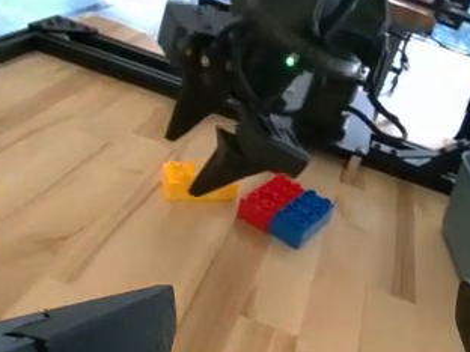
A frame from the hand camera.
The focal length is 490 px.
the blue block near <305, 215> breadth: 3.4 cm
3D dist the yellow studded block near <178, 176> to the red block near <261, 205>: 7.6 cm
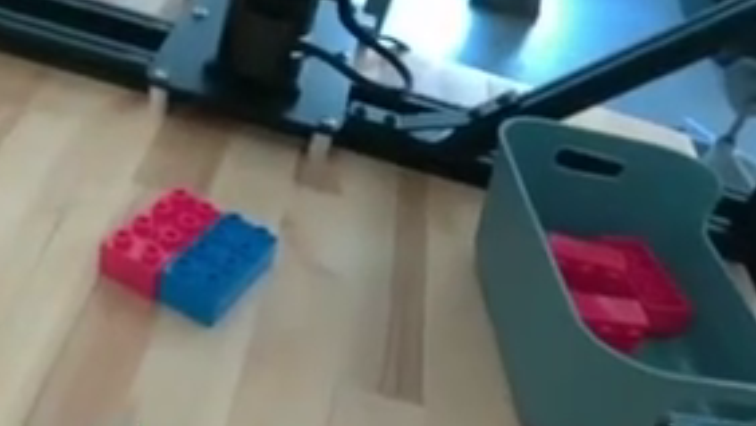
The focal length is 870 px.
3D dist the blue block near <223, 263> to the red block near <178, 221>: 3.7 cm
